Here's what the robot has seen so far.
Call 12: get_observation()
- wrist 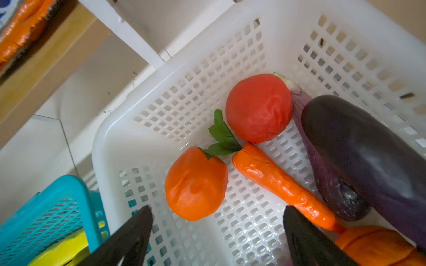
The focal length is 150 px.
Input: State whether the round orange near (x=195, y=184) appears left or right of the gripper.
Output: left
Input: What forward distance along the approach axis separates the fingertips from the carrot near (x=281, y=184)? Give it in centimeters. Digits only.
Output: 6.0
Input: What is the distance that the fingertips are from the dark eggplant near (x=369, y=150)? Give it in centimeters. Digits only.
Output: 11.3
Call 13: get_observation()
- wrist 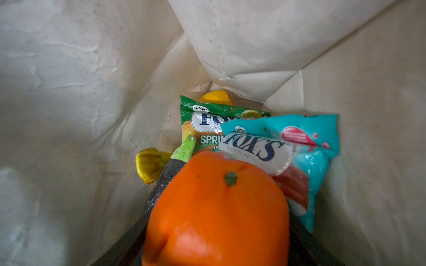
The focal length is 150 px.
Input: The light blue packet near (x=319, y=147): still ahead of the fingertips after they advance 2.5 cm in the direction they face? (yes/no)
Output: No.
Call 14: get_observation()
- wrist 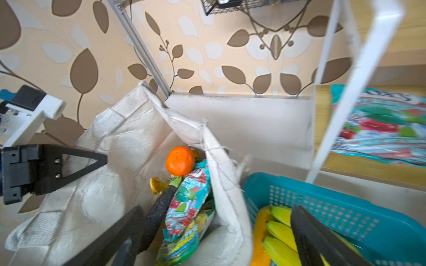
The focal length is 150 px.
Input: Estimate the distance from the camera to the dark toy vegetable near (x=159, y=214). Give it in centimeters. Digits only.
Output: 33.2
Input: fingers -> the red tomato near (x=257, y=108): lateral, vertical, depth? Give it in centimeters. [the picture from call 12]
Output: right 4.1, up 3.8, forward 7.9
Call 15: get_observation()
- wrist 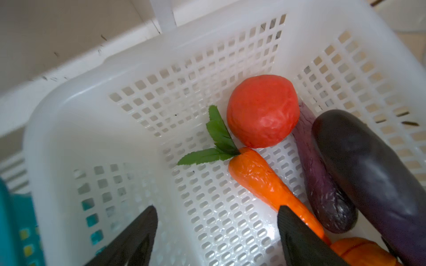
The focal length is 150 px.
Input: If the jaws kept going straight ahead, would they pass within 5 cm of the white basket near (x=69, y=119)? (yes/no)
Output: No.
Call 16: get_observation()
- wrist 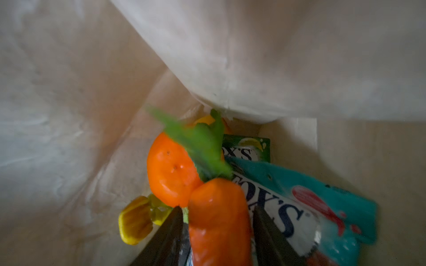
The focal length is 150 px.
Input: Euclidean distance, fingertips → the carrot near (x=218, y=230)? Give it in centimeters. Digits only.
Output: 1.5
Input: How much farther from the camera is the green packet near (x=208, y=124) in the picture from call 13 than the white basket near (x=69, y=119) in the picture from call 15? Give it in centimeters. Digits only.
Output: 9.6
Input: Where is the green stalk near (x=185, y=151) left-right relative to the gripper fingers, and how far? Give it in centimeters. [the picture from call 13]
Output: left 3.5
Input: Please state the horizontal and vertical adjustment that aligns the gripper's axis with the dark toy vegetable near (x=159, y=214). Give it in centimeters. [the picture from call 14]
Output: left 12.9, down 22.1
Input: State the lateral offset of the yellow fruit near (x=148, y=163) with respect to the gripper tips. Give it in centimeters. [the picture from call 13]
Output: left 7.6
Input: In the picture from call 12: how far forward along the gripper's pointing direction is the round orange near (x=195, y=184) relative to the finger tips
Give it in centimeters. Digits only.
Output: 4.9
